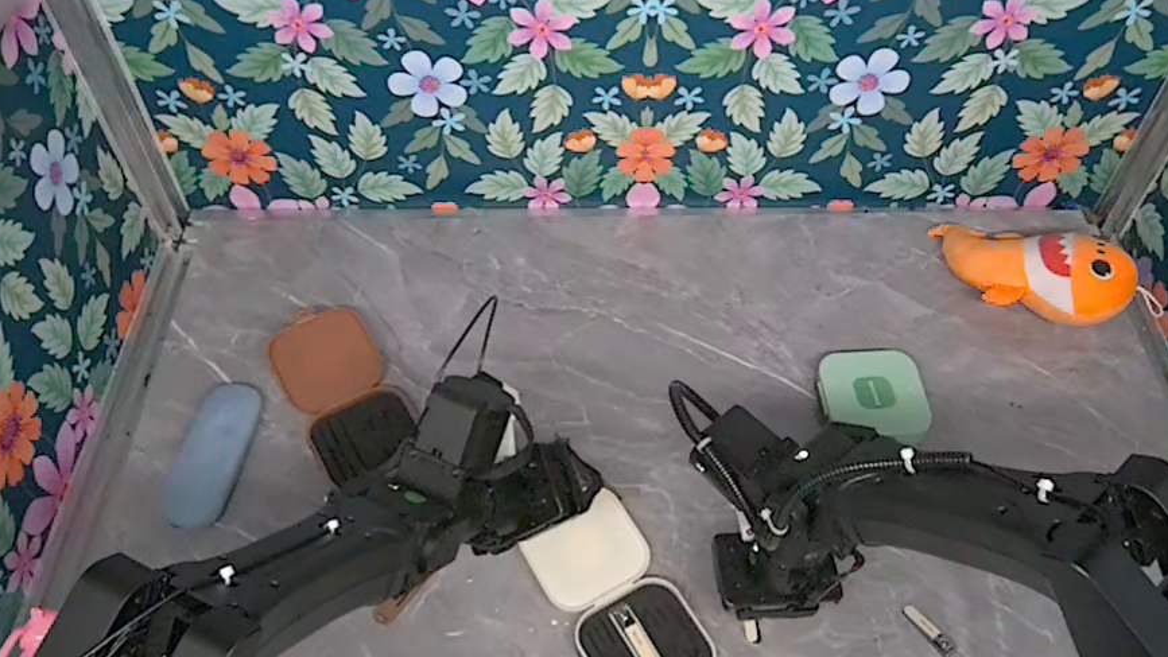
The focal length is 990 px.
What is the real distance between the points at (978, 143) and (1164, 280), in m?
0.273
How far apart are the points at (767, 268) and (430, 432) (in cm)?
58.3
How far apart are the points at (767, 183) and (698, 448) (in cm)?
54.5
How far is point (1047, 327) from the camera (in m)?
1.104
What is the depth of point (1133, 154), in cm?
118.0
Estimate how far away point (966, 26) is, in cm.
106.8
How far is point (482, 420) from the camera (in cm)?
73.0
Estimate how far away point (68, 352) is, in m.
1.053
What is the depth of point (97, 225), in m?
1.118
